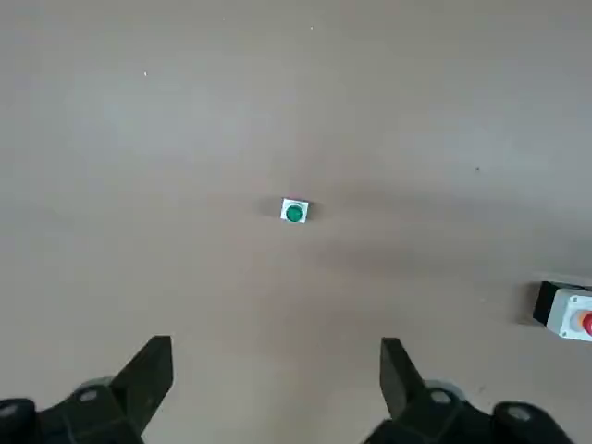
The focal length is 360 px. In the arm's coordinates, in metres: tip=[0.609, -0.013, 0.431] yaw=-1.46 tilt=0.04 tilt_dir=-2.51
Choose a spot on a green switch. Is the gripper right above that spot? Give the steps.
Green switch: at (293, 213)
Spot straight below the gripper: (290, 222)
Offset right in the picture: about 0.004 m
Offset up in the picture: about 0.012 m
Picture right, in the arm's axes = (cos(yaw), sin(yaw)) = (cos(-1.46), sin(-1.46)) = (0.111, -0.994)
Picture up, in the arm's axes = (-sin(yaw), cos(yaw)) = (0.994, 0.111)
Move = offset right * picture right + offset up * picture up = 0.004 * (0.111, -0.994) + 0.012 * (0.994, 0.111) = (0.012, -0.003) m
Goal = tip + move = (0.609, -0.013) + (0.012, -0.003) = (0.621, -0.016) m
Length of the move = sqrt(0.012^2 + (-0.003)^2) = 0.012 m
Lined up (within 0.02 m)? 0.012 < 0.02, so yes
